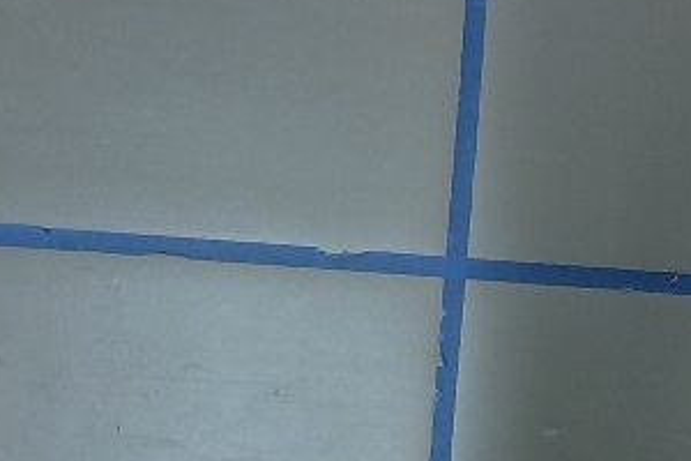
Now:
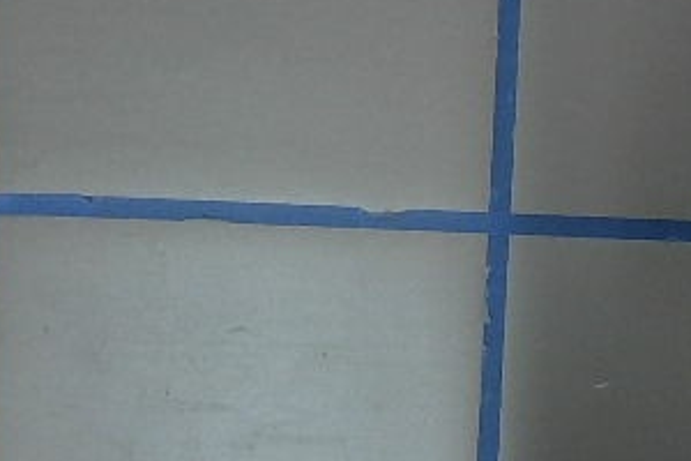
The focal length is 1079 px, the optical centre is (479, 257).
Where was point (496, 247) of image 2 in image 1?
[452, 292]
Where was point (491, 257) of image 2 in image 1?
[447, 301]
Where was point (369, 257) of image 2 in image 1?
[325, 297]
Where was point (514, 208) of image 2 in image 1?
[471, 253]
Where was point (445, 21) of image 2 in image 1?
[408, 66]
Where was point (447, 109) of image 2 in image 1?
[408, 153]
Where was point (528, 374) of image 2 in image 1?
[480, 419]
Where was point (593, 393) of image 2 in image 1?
[544, 440]
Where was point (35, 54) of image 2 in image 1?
out of view
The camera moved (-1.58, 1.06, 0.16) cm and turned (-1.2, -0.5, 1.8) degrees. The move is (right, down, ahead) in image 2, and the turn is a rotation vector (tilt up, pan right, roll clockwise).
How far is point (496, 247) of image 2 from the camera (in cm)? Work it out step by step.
Same point in image 1: (452, 292)
Lens distortion: small
Without the rotation = (452, 292) rotated by (1.2, 0.5, -1.8) degrees = (462, 270)
Parallax in x = 462 - 496 = -34 px
Pixels from centre = 462 - 479 = -17 px
Depth = (focal length * move right - pixels from centre * move ahead) / parallax = (1079 * (-1.58) - (-17) * 0.16) / (-34) = (-1704.82 - (-2.72)) / (-34) = -1702.1 / (-34) = 50.1 cm
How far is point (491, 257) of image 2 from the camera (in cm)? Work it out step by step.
Same point in image 1: (447, 301)
Lens distortion: small
Without the rotation = (447, 301) rotated by (1.2, 0.5, -1.8) degrees = (457, 279)
Parallax in x = 457 - 491 = -34 px
Pixels from centre = 457 - 479 = -22 px
Depth = (focal length * move right - pixels from centre * move ahead) / parallax = (1079 * (-1.58) - (-22) * 0.16) / (-34) = (-1704.82 - (-3.52)) / (-34) = -1701.3 / (-34) = 50.0 cm
